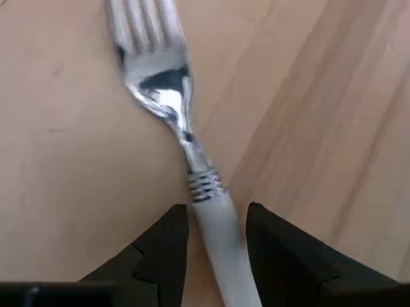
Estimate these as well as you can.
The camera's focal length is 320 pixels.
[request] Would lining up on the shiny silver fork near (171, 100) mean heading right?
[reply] no
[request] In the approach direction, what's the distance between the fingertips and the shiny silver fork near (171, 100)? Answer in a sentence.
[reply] Along the tool axis, the shiny silver fork near (171, 100) sits beyond the tool tip by 0.009 m.
